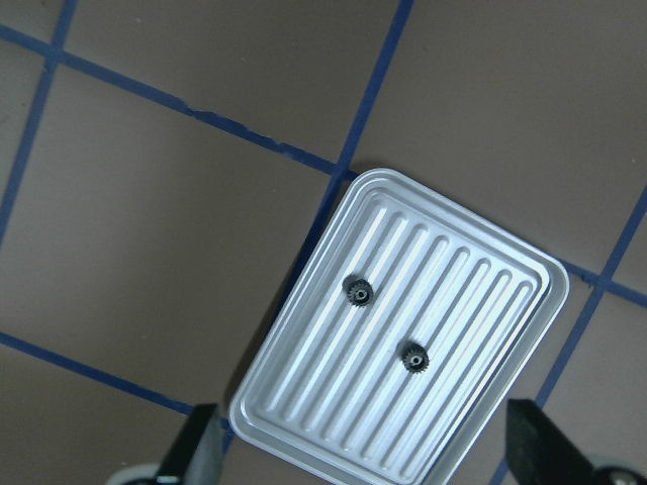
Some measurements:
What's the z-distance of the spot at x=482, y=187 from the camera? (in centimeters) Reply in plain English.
Seen from the camera, the spot at x=482, y=187 lies at a depth of 37.6 cm.
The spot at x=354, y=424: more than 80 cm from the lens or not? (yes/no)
No
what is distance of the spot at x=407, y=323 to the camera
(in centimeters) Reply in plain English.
Relative to the camera, the spot at x=407, y=323 sits at a depth of 39.4 cm.
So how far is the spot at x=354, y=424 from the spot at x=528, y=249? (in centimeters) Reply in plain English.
The straight-line distance between the spot at x=354, y=424 and the spot at x=528, y=249 is 21.1 cm.
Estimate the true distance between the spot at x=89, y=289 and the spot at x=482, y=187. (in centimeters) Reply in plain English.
Straight-line distance, the spot at x=89, y=289 to the spot at x=482, y=187: 33.5 cm.
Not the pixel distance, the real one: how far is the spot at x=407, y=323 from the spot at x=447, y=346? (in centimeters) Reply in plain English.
A string stretched from the spot at x=407, y=323 to the spot at x=447, y=346 would measure 4.0 cm.
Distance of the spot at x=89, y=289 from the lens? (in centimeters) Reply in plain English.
From the viewpoint of this photo, the spot at x=89, y=289 is 39.1 cm away.
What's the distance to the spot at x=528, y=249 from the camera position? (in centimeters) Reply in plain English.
In this image, the depth of the spot at x=528, y=249 is roughly 37.8 cm.
